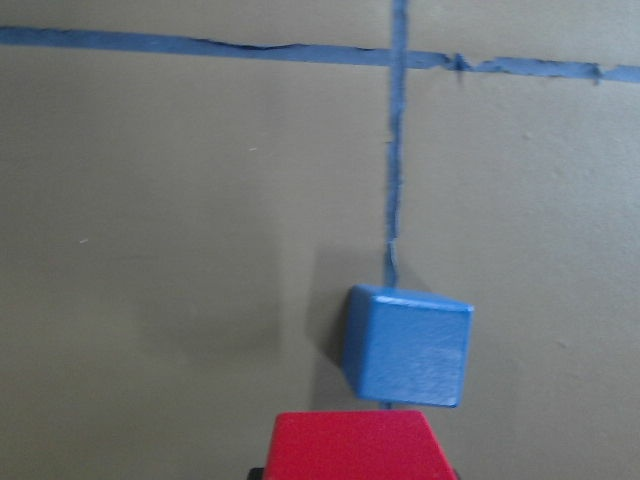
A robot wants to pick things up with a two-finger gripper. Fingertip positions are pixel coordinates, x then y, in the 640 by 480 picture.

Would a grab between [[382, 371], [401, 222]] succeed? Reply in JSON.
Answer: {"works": false, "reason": "finger_hits_object"}

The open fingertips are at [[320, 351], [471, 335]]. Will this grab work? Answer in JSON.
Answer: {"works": true}

